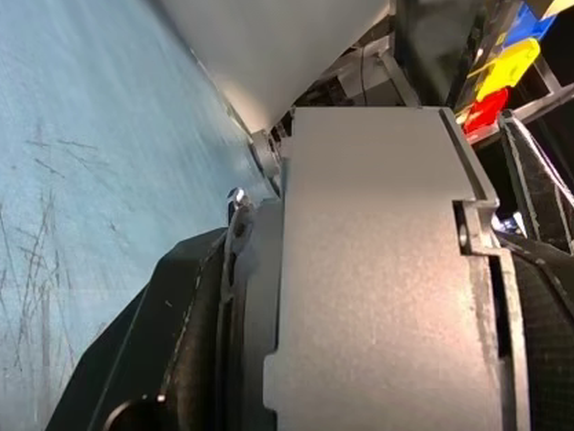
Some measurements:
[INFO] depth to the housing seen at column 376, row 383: 6.5 cm
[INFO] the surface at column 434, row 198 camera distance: 7.6 cm
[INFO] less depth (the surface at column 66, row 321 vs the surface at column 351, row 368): The surface at column 351, row 368
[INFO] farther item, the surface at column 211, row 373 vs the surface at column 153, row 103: The surface at column 153, row 103
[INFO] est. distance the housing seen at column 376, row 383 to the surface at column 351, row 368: 0.3 cm
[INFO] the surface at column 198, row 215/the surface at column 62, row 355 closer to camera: The surface at column 62, row 355
